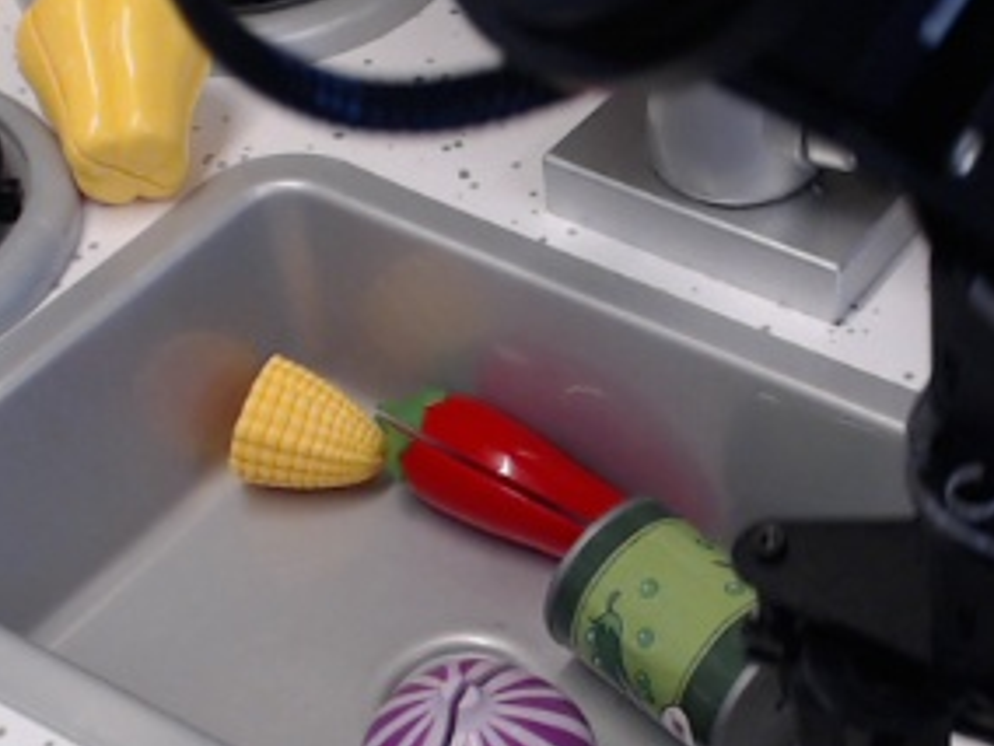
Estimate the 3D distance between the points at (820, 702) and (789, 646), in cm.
1.4
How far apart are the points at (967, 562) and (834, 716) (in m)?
0.051
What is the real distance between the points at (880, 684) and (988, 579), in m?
0.048
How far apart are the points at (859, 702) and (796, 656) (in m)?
0.016
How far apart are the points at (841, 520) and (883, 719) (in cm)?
3.3
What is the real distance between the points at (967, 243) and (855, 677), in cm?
9.5
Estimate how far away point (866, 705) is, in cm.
33.7
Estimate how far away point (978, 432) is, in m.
0.280
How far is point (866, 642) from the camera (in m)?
0.337
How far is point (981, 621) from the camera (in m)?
0.306
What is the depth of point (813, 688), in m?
0.337
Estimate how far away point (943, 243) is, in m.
0.264
